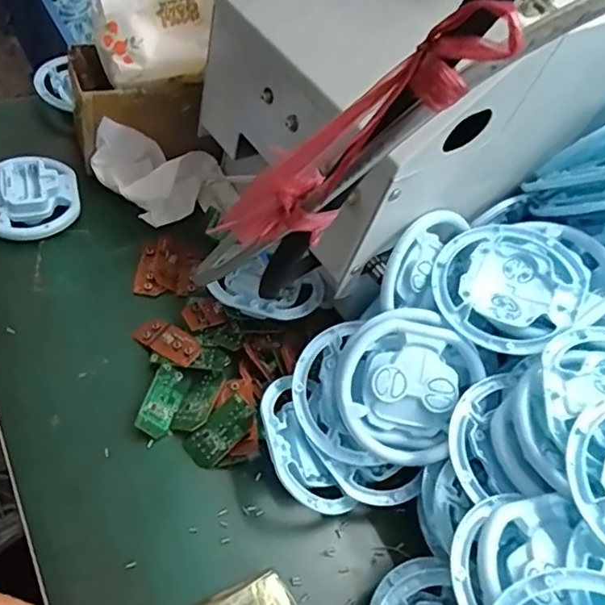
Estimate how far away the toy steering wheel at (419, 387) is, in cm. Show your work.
Edge pixels: (410, 308), (410, 466)
Real size ≈ 11.4 cm
Apparent size = 466 − 308 = 158 px
Focal length ≈ 570 px
Depth = focal length × real size ÷ apparent size = 570 × 11.4 ÷ 158 = 41.1 cm
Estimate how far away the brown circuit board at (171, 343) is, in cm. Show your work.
Edge pixels: (141, 325), (196, 358)
Real size ≈ 5.5 cm
Apparent size = √((196 − 141)² + (358 − 325)²) = 64 px
Depth = focal length × real size ÷ apparent size = 570 × 5.5 ÷ 64 = 49.0 cm
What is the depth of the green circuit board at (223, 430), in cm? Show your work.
Edge pixels: (253, 407), (196, 464)
Real size ≈ 6.2 cm
Apparent size = √((253 − 196)² + (464 − 407)²) = 81 px
Depth = focal length × real size ÷ apparent size = 570 × 6.2 ÷ 81 = 43.6 cm
